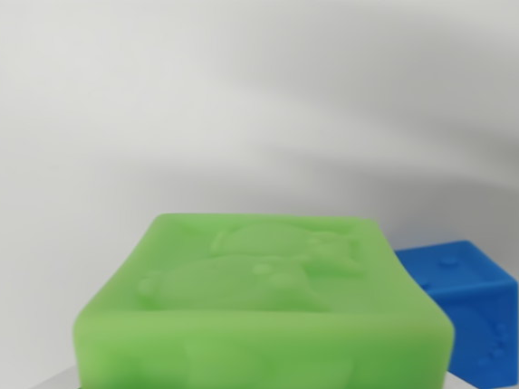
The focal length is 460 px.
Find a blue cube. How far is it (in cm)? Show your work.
Pixel: (475, 293)
Opposite edges: (445, 243), (510, 385)
Apparent size = sqrt((510 - 445)^2 + (385 - 243)^2) = 156 px
Real size: about 7.2 cm
Depth = focal length * real size / apparent size = 460 * 7.2 / 156 = 21.2 cm
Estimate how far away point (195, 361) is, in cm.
7.0
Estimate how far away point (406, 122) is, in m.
0.226
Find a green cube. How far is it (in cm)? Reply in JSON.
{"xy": [238, 323], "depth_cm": 6.9}
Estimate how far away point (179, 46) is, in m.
0.217
